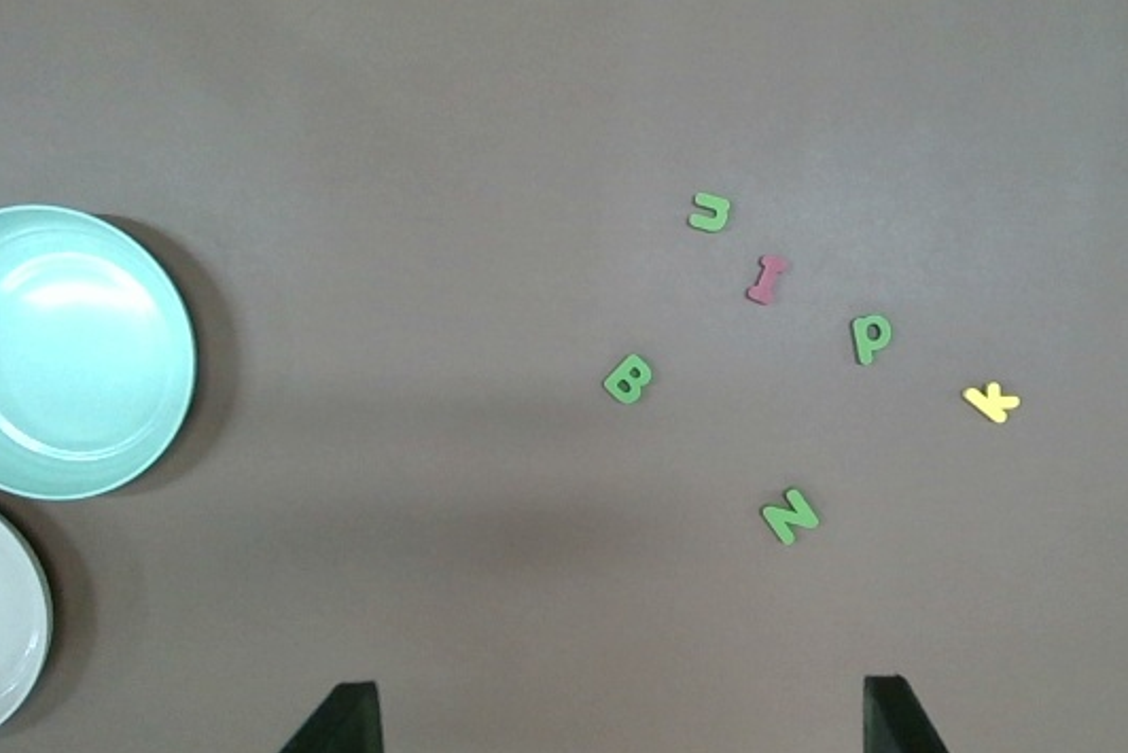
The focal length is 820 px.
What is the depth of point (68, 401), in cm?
56.9
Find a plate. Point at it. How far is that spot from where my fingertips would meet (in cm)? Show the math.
Where the fingertips would meet: at (624, 690), depth ~ 16.4 cm
Plate: at (96, 361), depth ~ 56.7 cm
Forward = object depth - fingertip depth = 56.7 - 16.4 = 40.3 cm
Right of the fingertips ~ -39.5 cm
Down from the fingertips ~ -8.1 cm
Distance = sqrt(forward**2 + right**2 + down**2) = sqrt(40.3**2 + (-39.5)**2 + (-8.1)**2) = 57.0 cm
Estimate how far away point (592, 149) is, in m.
0.556
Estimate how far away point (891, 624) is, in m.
0.586
